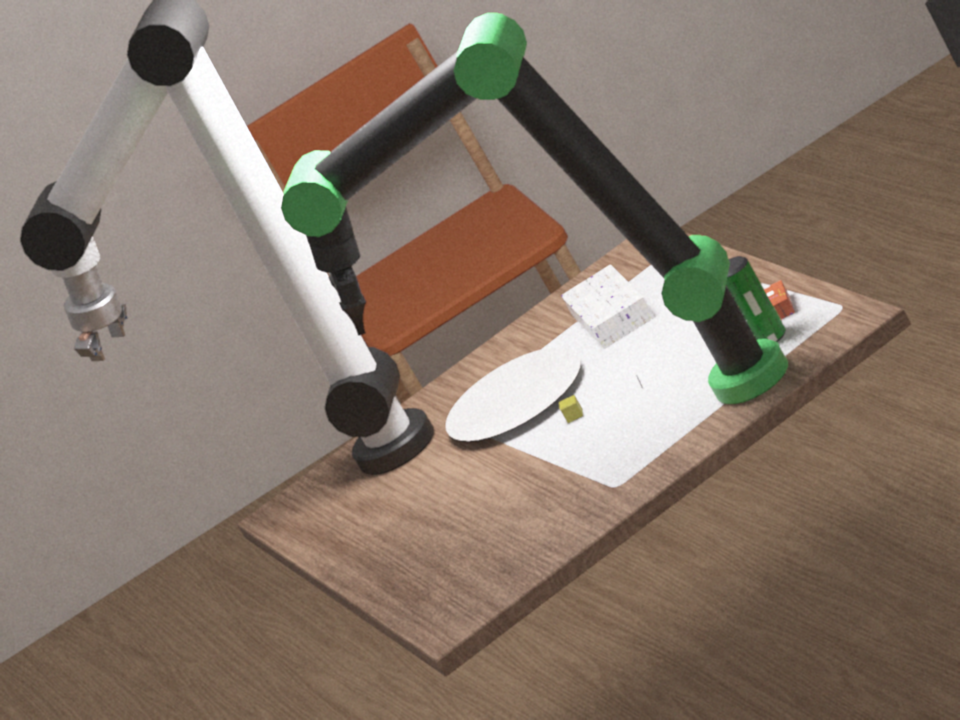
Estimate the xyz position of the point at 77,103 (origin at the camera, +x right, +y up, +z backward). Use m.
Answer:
(-0.831, 0.530, -7.351)

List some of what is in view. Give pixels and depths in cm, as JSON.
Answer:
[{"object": "box", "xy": [607, 306], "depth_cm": 549.4}, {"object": "plate", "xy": [512, 393], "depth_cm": 549.3}]

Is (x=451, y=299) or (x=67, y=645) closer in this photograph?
(x=451, y=299)

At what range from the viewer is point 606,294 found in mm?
5534

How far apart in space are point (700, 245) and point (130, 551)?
9.453 ft

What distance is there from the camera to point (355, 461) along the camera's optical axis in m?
5.522

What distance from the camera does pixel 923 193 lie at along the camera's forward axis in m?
7.316

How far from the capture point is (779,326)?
5.185 meters

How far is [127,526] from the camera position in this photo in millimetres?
7642

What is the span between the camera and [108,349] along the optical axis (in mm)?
7519

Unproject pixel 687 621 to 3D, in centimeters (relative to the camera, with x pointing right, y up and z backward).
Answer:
(36.8, -46.4, -630.8)

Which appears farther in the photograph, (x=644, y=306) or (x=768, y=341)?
(x=644, y=306)

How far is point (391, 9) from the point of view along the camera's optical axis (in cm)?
747.9

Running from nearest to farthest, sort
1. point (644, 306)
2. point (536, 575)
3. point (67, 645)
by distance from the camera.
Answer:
point (536, 575) < point (644, 306) < point (67, 645)

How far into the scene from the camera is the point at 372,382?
5.435 meters

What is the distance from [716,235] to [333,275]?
2664 millimetres

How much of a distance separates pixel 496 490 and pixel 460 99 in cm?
63.7

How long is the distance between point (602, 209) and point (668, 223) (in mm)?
96
